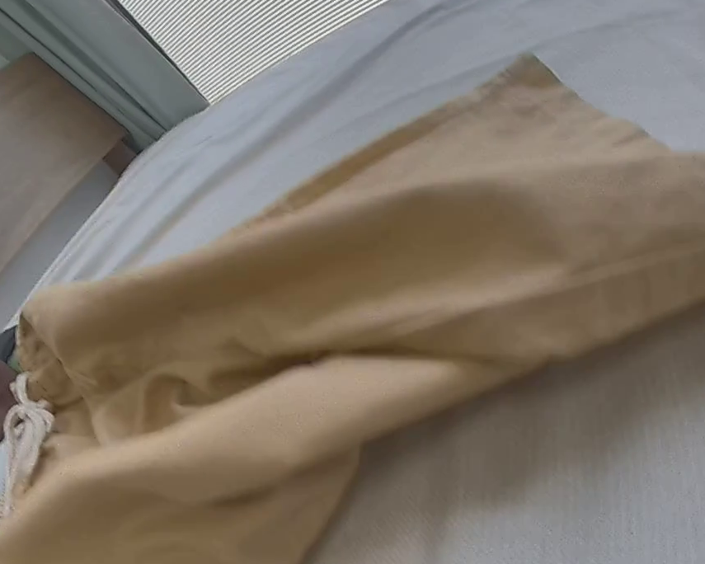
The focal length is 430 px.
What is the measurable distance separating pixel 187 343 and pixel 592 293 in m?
0.14

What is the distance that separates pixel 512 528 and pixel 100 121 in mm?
1386

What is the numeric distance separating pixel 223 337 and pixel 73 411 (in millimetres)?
176

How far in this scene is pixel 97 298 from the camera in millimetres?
168

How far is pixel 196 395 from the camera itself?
0.16m

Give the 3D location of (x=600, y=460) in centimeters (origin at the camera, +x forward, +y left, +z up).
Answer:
(11.4, -7.5, -4.6)

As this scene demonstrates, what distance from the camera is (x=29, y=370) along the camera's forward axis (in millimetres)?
271

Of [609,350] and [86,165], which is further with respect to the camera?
[86,165]

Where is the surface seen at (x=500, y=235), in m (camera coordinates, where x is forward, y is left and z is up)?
(0.119, -0.040, 0.013)

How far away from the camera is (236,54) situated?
1.11 metres

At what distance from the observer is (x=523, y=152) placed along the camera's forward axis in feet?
0.78

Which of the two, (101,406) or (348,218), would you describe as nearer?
(348,218)

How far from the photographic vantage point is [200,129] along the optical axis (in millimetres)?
893

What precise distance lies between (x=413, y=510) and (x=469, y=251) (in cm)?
8.0

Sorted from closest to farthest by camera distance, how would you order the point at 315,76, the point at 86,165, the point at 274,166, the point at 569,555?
the point at 569,555 < the point at 274,166 < the point at 315,76 < the point at 86,165

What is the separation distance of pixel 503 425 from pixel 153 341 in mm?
142

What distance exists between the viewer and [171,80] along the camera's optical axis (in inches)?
42.67

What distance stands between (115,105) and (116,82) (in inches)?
2.93

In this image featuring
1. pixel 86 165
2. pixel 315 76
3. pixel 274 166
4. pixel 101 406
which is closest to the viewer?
pixel 101 406

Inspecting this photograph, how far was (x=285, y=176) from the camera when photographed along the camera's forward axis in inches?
15.27

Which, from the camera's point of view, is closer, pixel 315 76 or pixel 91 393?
pixel 91 393

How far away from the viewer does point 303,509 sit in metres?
0.12

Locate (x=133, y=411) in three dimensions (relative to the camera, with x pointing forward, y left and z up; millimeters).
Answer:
(180, 104, -60)
